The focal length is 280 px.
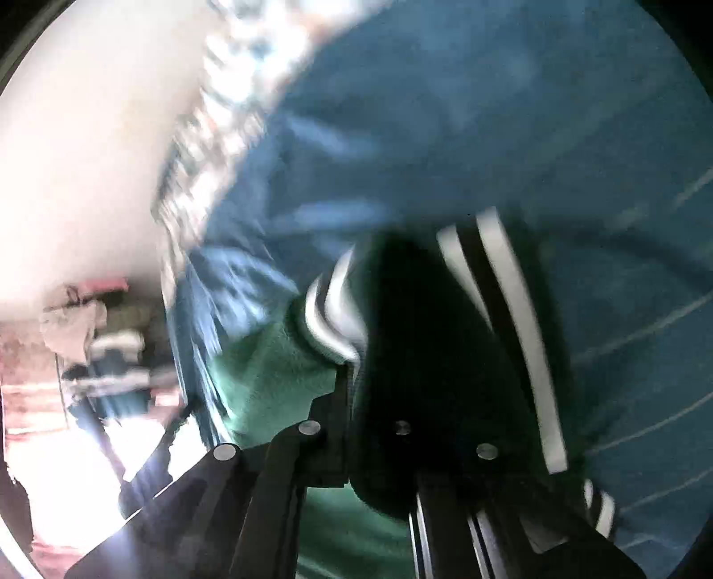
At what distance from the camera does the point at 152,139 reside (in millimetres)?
702

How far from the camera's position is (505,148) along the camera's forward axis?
135 mm

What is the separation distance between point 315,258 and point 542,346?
20.8 centimetres

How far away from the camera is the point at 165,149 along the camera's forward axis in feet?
2.560

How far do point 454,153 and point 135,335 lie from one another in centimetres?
194.3

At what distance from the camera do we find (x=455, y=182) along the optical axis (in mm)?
163

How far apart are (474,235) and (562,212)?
0.191 ft

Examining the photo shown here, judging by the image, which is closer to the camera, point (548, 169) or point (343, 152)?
point (548, 169)

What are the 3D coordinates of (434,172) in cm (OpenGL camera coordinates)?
(5.6, 9.0, -17.2)

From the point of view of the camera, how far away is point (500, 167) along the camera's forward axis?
0.140m

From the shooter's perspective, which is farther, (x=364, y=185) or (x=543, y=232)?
(x=364, y=185)

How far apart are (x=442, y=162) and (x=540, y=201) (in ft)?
0.242

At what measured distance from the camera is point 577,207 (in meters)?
0.111

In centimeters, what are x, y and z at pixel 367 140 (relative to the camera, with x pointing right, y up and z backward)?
(1.1, 13.6, -20.4)

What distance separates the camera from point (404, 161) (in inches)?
7.34

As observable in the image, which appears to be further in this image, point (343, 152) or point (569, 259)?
point (343, 152)

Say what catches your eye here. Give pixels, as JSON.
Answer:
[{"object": "green garment", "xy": [267, 378]}]

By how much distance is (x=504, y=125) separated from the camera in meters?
0.131
